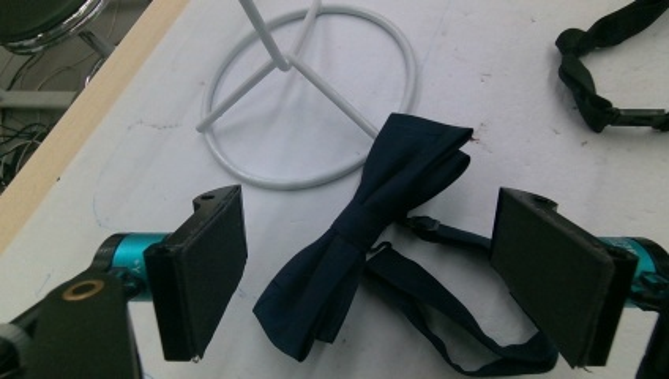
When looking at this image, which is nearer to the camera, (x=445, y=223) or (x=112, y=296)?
(x=112, y=296)

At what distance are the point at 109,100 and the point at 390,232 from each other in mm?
261

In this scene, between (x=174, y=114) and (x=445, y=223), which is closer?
(x=445, y=223)

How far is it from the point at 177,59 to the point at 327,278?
0.689ft

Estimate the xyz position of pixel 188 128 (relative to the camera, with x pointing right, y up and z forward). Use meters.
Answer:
(-0.095, 0.039, 0.222)

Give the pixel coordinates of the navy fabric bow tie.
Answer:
(371, 229)

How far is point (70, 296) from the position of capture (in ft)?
0.199

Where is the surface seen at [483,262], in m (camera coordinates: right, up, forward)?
(0.065, -0.032, 0.150)

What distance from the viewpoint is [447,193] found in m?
0.166

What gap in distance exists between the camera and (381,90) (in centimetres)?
19.9

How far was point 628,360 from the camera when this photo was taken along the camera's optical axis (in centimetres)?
12.5

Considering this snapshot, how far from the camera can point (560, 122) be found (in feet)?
0.548

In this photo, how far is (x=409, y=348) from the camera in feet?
0.470

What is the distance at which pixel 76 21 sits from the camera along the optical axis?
770 millimetres

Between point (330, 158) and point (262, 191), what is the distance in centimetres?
4.2

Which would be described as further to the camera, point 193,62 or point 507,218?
point 193,62

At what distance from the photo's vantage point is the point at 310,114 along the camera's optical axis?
0.205 metres
